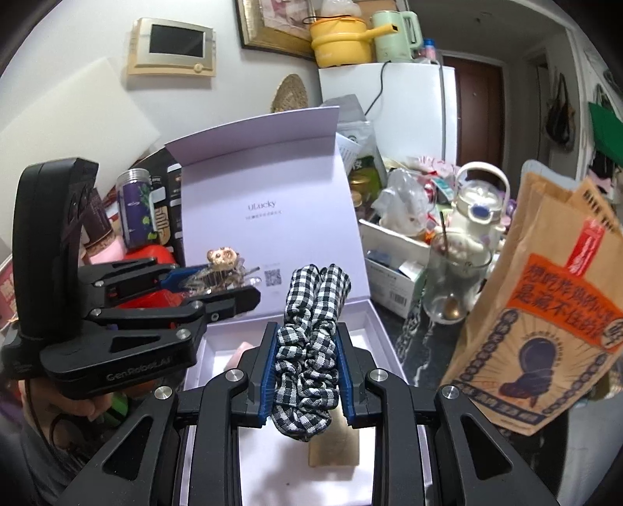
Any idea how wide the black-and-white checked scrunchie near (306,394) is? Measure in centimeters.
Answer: 2.5
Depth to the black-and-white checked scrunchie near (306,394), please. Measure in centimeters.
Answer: 8.5
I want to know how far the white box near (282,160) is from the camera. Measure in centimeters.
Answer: 28.9
